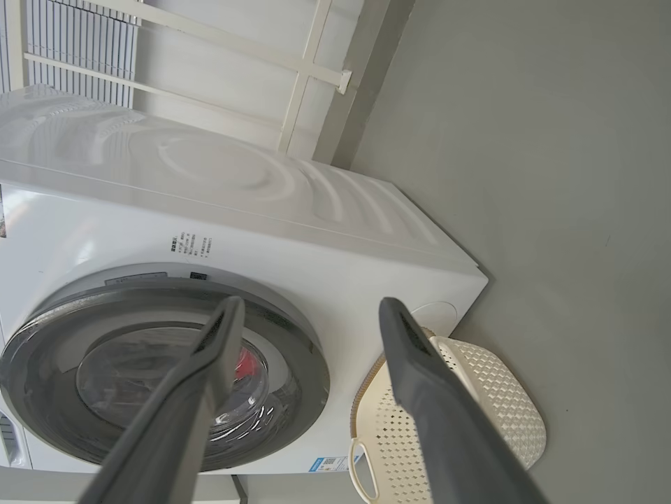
- How far is pixel (x=529, y=38) from me, looking through this camera? (Unit: m) Number only.
= 0.589
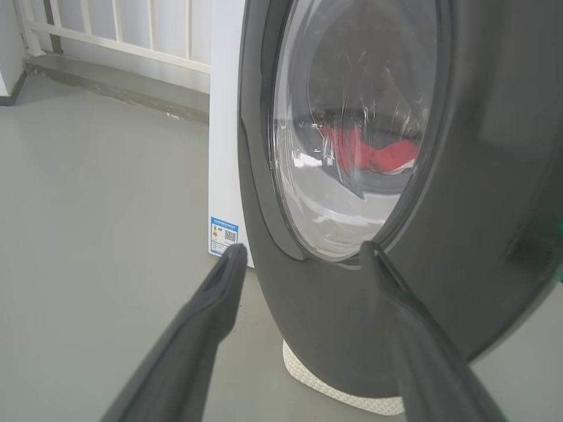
- How far is pixel (x=68, y=374) from me, looking through this camera? (Unit: m) Number only.
= 0.467
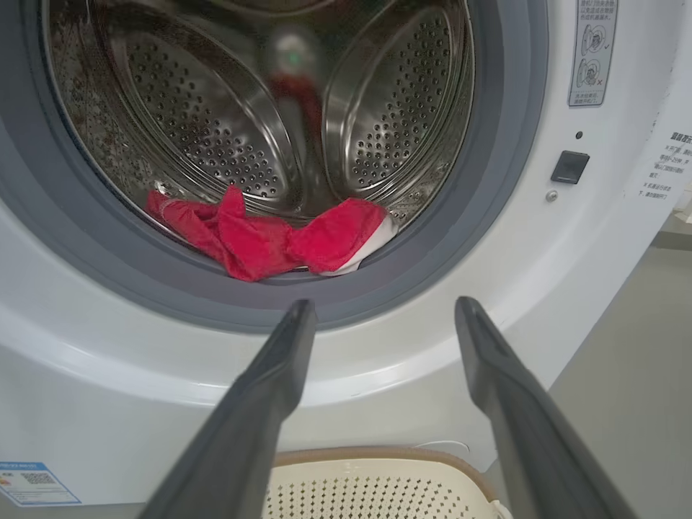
- How far is pixel (x=393, y=385) from me, looking through this camera? (Unit: m) Number only.
= 0.326
